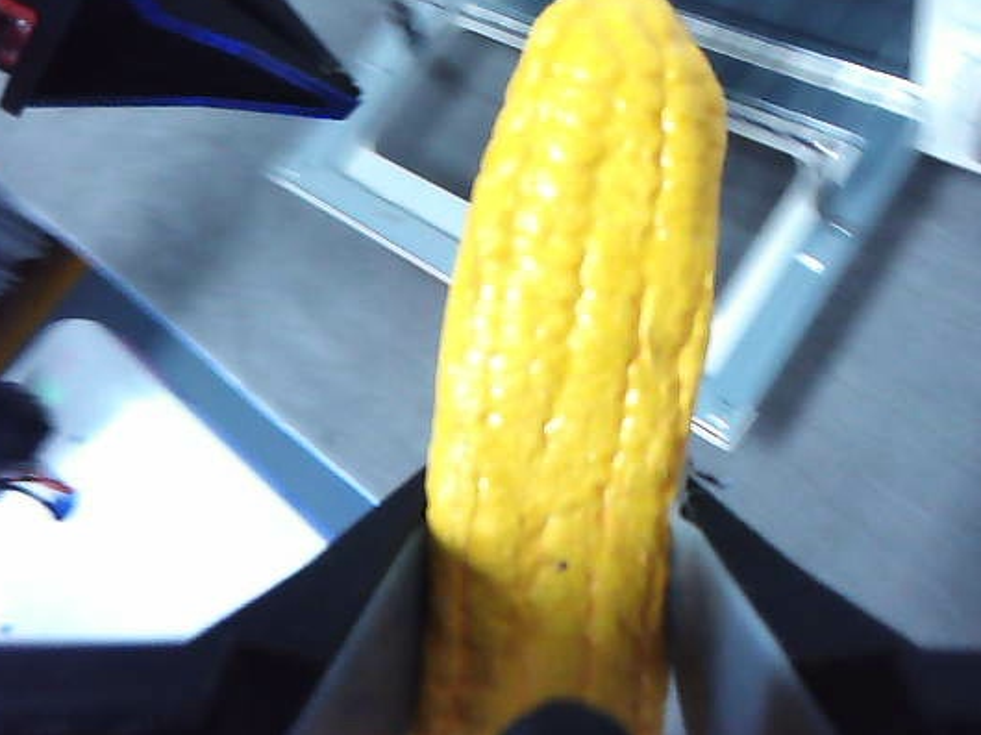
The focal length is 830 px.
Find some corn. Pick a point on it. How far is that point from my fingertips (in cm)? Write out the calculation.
Where the fingertips would meet: at (550, 487), depth ≈ 13.4 cm
Corn: at (572, 350), depth ≈ 10.3 cm
Ahead = object depth − fingertip depth = 10.3 − 13.4 = -3.1 cm
Right of the fingertips ≈ 0.3 cm
Down from the fingertips ≈ -2.3 cm
Distance = √(ahead² + right² + down²) = √((-3.1)² + 0.3² + (-2.3)²) = 3.9 cm
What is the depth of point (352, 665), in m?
0.087
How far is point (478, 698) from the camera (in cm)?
10.5
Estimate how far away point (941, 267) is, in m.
0.374
